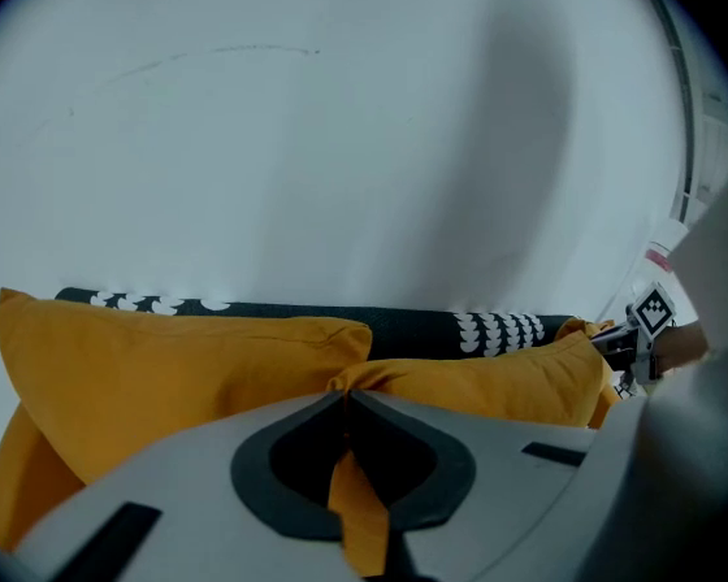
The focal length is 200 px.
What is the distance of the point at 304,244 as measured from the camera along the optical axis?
0.215 metres

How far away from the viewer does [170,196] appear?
5.59 inches

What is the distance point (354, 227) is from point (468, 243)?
170 mm

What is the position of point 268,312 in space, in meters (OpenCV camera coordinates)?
(-0.121, 0.027, 0.230)

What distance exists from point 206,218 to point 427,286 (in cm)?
30.2

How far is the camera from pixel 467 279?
1.003 feet

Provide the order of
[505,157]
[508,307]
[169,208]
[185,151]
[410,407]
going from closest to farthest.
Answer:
[410,407], [185,151], [169,208], [505,157], [508,307]

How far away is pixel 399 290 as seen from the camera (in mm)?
283

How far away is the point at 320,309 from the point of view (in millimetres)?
257

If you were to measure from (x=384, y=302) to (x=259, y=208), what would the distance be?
20.4cm

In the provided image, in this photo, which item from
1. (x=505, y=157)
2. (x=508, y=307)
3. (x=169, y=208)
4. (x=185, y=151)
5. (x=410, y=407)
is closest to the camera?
(x=410, y=407)

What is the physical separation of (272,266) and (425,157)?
0.218m

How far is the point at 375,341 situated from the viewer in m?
0.261

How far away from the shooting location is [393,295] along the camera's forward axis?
286mm

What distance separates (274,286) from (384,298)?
152 mm

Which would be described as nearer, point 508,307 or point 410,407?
point 410,407

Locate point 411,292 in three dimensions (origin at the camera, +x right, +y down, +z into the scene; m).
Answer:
(0.071, 0.003, 0.292)

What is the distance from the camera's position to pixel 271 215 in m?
0.188

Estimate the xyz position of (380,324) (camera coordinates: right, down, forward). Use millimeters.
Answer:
(23, 46, 271)

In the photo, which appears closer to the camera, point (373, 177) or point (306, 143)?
point (306, 143)

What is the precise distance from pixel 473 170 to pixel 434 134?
0.229ft

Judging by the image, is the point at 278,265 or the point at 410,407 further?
the point at 278,265

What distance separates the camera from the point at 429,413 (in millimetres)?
79
